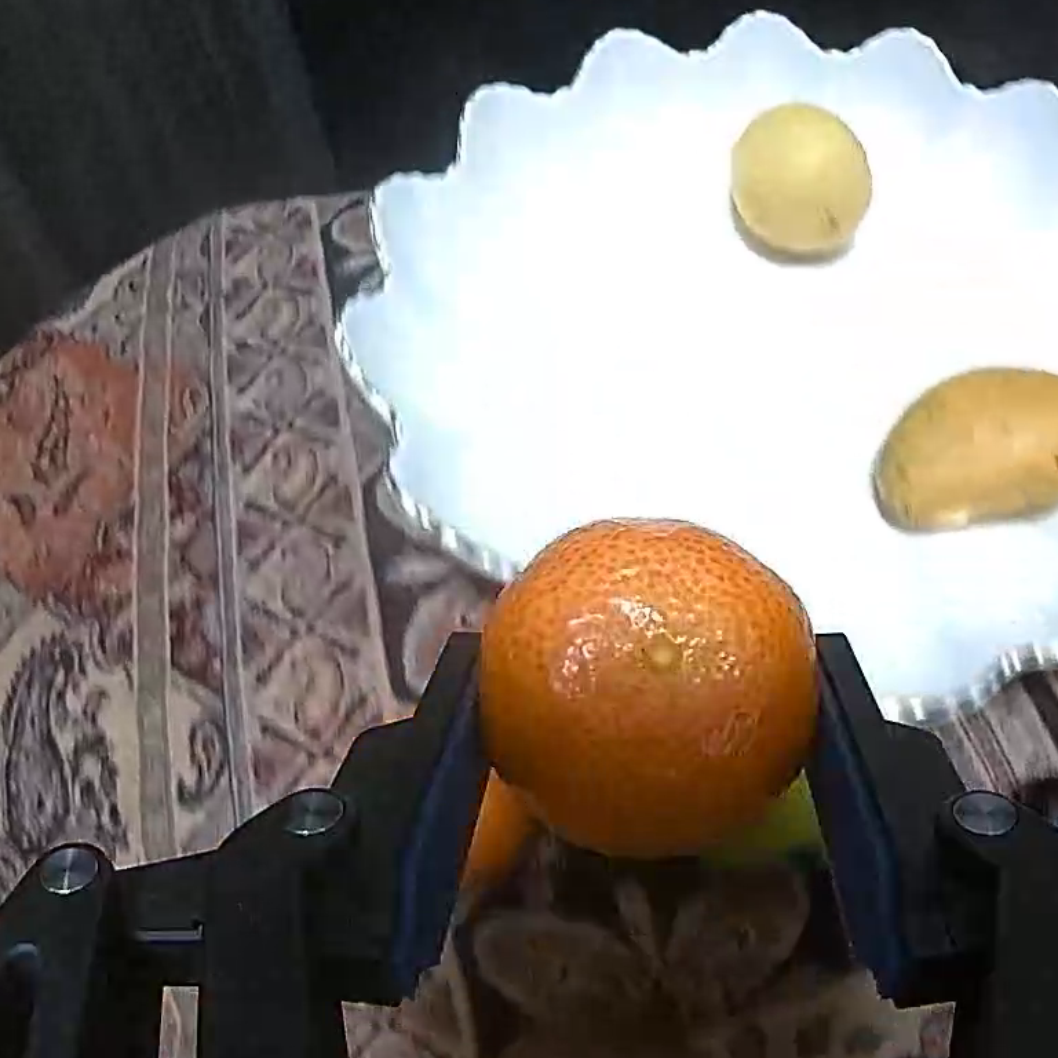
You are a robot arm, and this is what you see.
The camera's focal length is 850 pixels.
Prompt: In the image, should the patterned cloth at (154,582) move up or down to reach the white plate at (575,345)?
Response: up

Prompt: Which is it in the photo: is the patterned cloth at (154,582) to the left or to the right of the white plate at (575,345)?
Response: left

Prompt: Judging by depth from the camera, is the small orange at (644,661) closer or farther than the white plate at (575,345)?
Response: closer

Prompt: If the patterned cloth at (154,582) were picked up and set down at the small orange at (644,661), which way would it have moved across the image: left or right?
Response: right

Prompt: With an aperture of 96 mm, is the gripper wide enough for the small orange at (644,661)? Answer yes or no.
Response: yes

